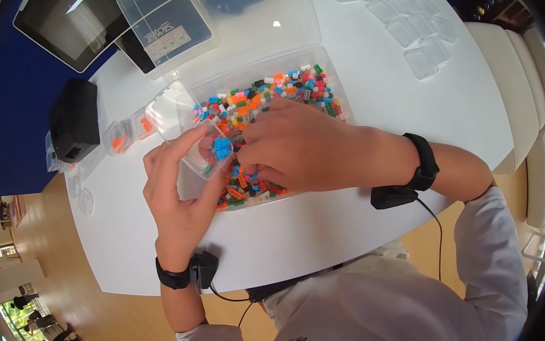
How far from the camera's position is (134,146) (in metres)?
0.331

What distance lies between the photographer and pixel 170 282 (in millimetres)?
233

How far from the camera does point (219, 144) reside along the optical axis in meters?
0.235

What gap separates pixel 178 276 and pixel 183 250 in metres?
0.052

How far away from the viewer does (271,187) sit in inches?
11.05

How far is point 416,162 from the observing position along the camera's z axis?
0.174 m

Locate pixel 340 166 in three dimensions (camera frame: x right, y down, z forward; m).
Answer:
(0.062, -0.003, 0.181)

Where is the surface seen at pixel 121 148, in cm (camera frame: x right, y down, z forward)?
(-28.3, -4.0, 30.6)

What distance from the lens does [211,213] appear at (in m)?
0.228

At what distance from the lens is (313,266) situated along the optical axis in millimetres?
300

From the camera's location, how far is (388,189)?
0.704 ft

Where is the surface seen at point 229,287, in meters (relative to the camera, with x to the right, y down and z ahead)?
(-0.072, 0.207, 0.311)

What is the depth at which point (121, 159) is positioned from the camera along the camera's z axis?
1.111ft

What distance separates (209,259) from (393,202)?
0.883 ft
